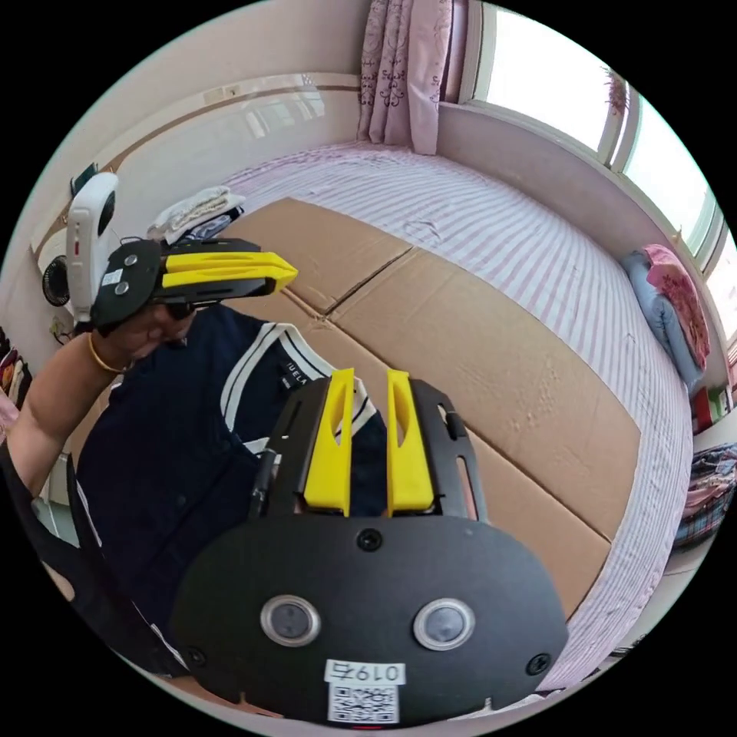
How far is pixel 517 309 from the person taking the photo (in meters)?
0.355

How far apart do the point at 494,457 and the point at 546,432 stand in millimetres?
105

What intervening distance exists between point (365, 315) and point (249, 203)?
29.24 inches

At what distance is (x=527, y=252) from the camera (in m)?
0.503

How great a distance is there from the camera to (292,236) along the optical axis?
455 mm

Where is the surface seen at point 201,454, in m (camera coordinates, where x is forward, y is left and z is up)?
(0.234, 0.237, -0.113)

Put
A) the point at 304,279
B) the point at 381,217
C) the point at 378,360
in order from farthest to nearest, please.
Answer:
the point at 381,217
the point at 304,279
the point at 378,360

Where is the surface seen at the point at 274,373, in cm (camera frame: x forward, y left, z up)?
(29.2, 13.8, 0.1)

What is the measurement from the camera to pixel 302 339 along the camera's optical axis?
317 mm

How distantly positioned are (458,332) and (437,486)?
1.029ft

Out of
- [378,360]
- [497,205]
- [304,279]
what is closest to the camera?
[378,360]

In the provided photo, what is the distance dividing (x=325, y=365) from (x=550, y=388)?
14.41 inches

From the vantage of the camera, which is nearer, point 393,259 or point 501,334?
point 501,334

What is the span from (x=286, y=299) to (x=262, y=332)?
3.27 inches

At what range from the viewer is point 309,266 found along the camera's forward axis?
1.320 feet

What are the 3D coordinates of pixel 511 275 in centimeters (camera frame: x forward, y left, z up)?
(43.8, -35.0, 24.3)

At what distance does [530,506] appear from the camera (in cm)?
21.5

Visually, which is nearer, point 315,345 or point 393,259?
point 315,345

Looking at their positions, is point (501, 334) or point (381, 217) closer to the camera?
point (501, 334)

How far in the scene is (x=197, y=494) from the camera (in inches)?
8.15

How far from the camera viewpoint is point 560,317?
395mm

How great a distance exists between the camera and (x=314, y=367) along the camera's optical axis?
29.9 cm

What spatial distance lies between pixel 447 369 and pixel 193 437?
1.285 feet
